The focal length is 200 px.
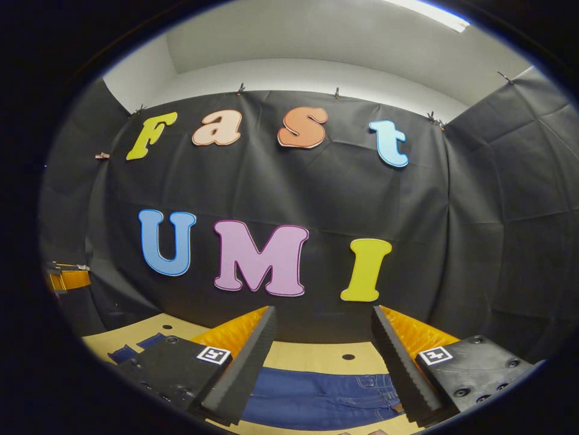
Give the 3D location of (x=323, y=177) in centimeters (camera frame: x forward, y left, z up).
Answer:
(60.3, -10.7, 14.5)

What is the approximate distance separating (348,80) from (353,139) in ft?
1.482

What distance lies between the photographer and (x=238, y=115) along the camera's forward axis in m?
0.628

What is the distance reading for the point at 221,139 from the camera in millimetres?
626

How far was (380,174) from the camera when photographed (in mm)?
603

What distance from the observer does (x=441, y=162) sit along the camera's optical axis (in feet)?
1.963

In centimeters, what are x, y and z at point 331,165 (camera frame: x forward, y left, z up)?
(60.3, -13.3, 19.6)

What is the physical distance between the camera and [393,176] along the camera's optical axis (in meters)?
0.604

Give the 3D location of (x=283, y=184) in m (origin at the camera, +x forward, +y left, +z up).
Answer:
(0.611, 0.020, 0.119)

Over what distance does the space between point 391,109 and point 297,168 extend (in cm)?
53.1

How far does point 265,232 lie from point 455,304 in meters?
0.831

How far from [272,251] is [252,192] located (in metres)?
0.220

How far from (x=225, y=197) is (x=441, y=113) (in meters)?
1.174

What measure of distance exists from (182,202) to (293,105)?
0.570 m

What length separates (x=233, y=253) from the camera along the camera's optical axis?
0.613m

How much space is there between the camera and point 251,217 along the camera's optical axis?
60.9 cm

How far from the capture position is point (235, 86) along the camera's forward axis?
2.228 ft

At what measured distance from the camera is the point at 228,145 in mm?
623
